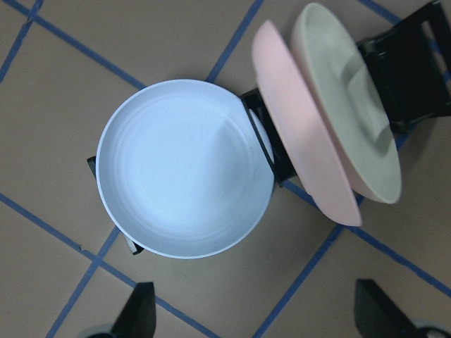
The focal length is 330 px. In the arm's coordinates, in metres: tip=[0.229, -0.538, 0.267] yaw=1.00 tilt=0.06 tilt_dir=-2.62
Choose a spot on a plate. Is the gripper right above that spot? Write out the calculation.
Plate: pixel (185, 177)
Where the gripper would land: (249, 200)
Offset right in the image ≈ -0.079 m
Offset up in the image ≈ 0.029 m
Image right, in the arm's axes = (cos(yaw), sin(yaw)) = (cos(1.00), sin(1.00)) = (0.540, 0.841)
Image up, in the arm's axes = (-sin(yaw), cos(yaw)) = (-0.841, 0.540)
Move = offset right · image right + offset up · image up = -0.079 · (0.540, 0.841) + 0.029 · (-0.841, 0.540) = (-0.067, -0.051) m
New position = tip + move = (0.229, -0.538) + (-0.067, -0.051) = (0.162, -0.589) m
Length of the move = √((-0.067)² + (-0.051)²) = 0.084 m
Lined up (within 0.02 m)? 0.084 ≥ 0.02, so no
